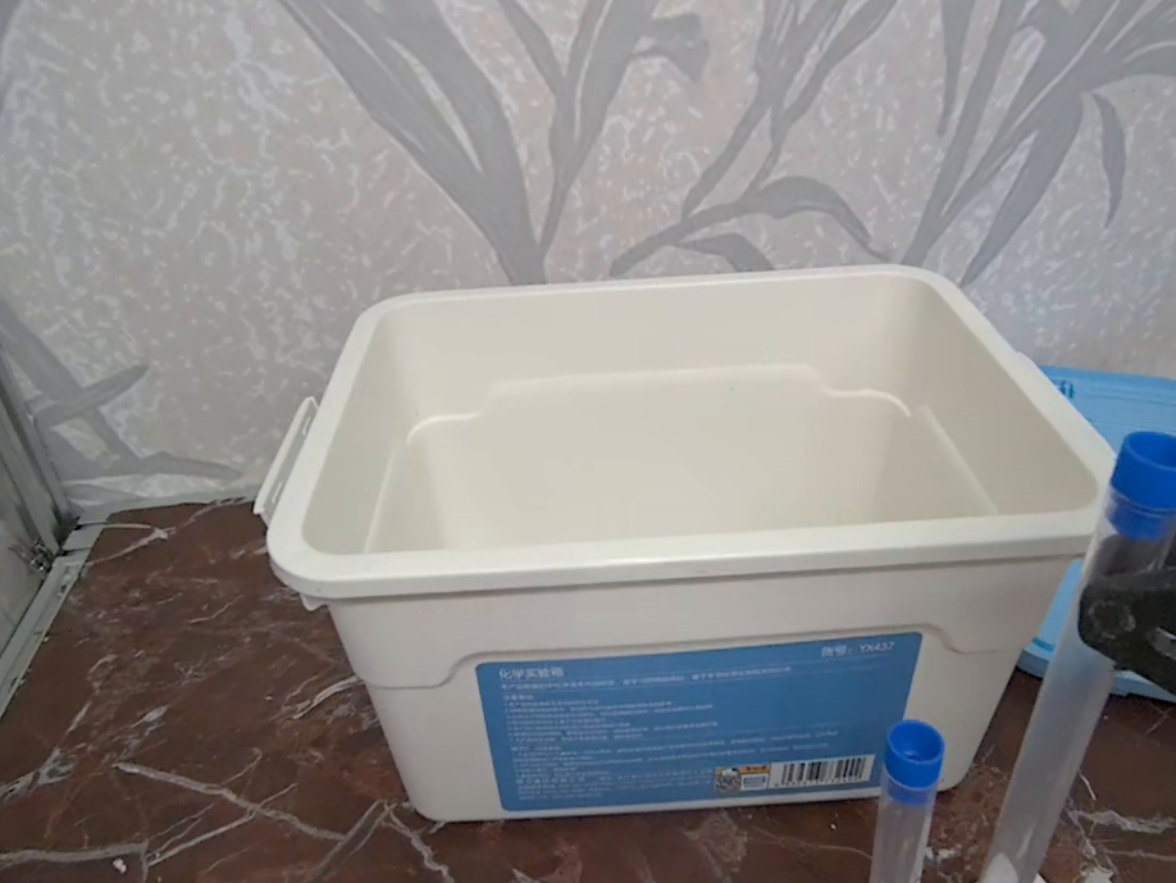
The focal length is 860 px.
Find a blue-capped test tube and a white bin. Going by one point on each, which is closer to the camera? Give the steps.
Blue-capped test tube: at (1156, 470), depth ≈ 18.7 cm
White bin: at (669, 508), depth ≈ 55.4 cm
Comparison: 18.7 < 55.4
Closer to the camera: blue-capped test tube
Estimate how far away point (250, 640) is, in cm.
53.0
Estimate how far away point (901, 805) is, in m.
0.250
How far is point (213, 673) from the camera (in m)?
0.510
